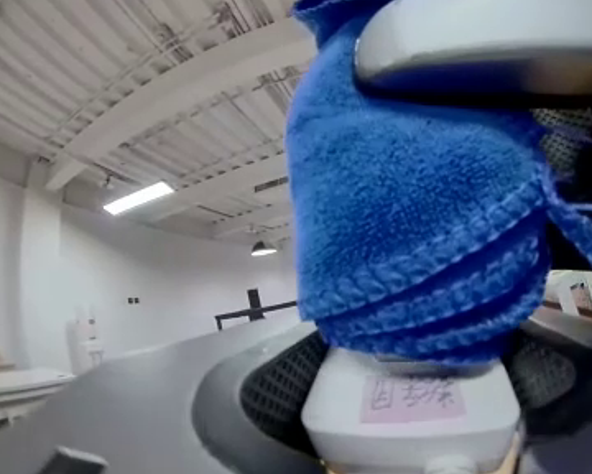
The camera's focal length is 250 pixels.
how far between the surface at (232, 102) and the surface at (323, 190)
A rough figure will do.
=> Roughly 2.7 m.
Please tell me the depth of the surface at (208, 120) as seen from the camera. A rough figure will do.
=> Roughly 2.6 m.
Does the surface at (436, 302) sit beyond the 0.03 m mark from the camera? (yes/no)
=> Yes.
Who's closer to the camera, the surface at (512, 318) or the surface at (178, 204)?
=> The surface at (512, 318).
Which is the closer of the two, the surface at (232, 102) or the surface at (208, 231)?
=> The surface at (232, 102).
